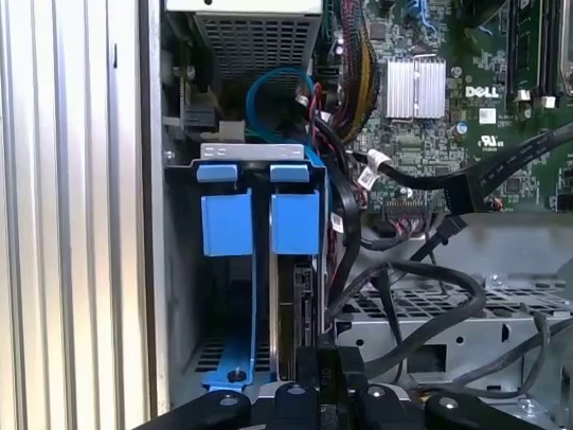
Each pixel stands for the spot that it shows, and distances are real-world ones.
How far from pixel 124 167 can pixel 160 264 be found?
0.192 meters

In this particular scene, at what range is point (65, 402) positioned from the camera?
333 millimetres

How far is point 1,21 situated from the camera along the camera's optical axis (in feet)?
1.069

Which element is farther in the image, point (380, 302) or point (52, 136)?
point (52, 136)

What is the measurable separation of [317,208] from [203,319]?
140 mm

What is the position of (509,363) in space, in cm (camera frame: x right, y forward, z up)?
(12.7, 23.0, -8.4)

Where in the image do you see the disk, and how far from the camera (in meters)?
(301, 305), 0.188 meters

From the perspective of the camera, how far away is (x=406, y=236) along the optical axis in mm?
314

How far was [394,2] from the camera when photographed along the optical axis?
0.308 meters

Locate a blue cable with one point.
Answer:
(271, 81)

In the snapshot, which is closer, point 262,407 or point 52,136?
point 262,407

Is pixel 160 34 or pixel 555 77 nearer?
pixel 160 34

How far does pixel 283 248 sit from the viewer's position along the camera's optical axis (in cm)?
18.1

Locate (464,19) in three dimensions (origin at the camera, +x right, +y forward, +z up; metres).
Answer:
(0.123, 0.292, 0.135)

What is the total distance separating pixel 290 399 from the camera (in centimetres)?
11.1

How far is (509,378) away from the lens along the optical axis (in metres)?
0.242

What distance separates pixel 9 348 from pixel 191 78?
28.0 cm

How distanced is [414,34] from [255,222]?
8.57 inches

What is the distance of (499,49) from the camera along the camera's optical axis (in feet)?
1.046
